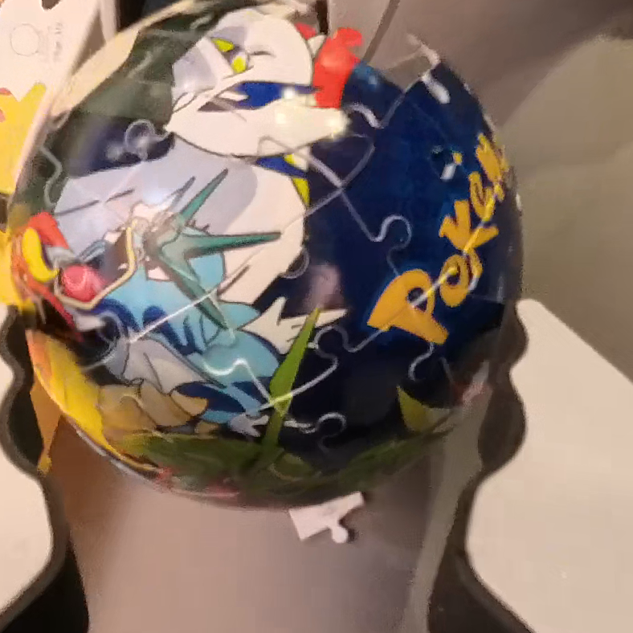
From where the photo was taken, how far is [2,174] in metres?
0.223

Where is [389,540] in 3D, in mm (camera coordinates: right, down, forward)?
(24, 77, 218)

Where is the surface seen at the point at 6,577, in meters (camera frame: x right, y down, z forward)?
(-0.033, 0.028, 0.065)

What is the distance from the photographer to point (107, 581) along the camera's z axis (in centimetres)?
23.1

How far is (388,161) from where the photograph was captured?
120 mm

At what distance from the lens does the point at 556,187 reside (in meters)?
0.237

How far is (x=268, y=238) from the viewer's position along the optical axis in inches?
4.43

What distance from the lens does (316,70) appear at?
0.121m

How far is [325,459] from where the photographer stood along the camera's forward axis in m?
0.128

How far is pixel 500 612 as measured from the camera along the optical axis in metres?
0.066

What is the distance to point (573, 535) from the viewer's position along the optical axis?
0.249 ft
